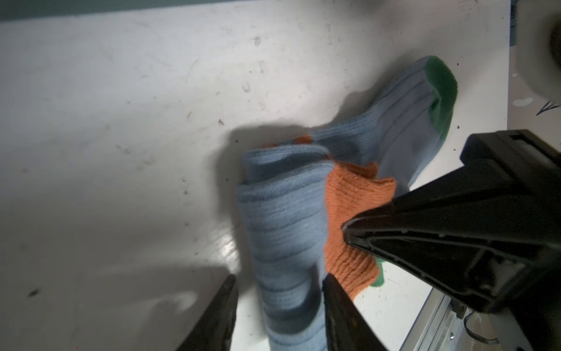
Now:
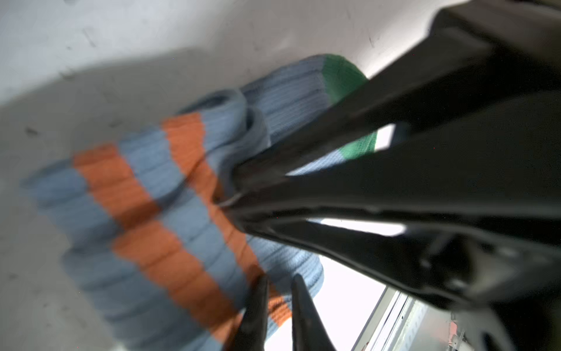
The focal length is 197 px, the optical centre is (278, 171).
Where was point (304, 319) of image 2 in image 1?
on the gripper
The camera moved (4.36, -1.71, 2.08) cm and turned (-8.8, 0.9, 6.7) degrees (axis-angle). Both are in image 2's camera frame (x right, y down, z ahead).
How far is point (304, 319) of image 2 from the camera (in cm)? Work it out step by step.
Match in image 1: it moves with the camera, so can't triangulate
Estimated depth: about 6.7 cm
